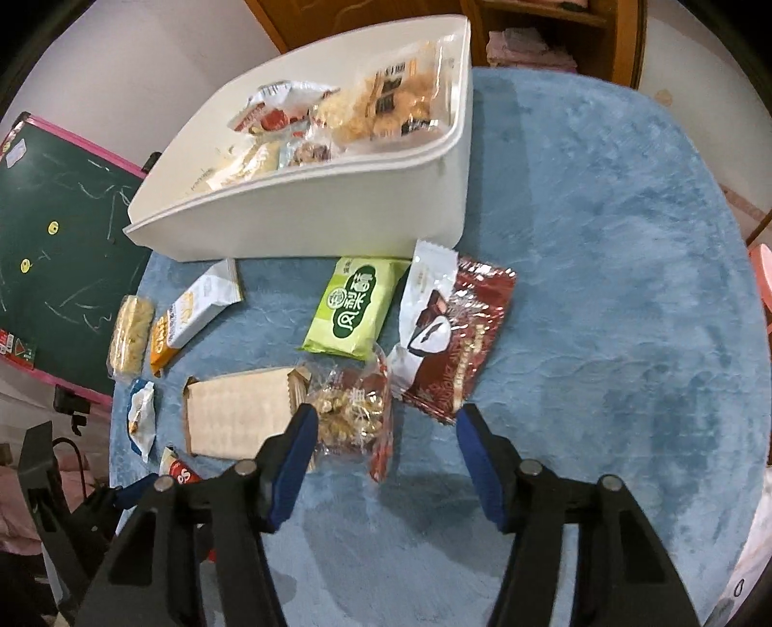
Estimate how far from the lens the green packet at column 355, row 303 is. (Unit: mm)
161 millimetres
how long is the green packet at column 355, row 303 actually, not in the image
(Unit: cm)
5.9 centimetres
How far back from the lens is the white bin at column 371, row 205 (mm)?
123 millimetres
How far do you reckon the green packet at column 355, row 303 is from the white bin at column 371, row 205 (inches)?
2.2 inches
